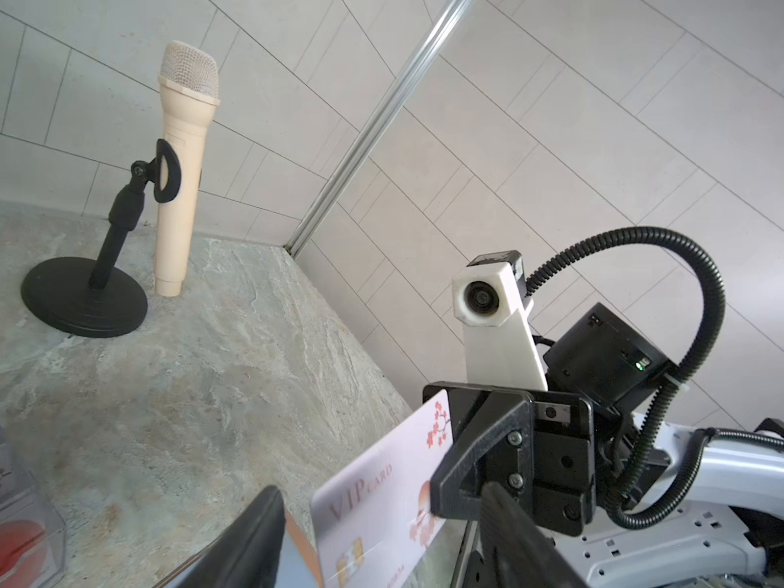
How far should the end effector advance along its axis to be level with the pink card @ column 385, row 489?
It's 16 millimetres.
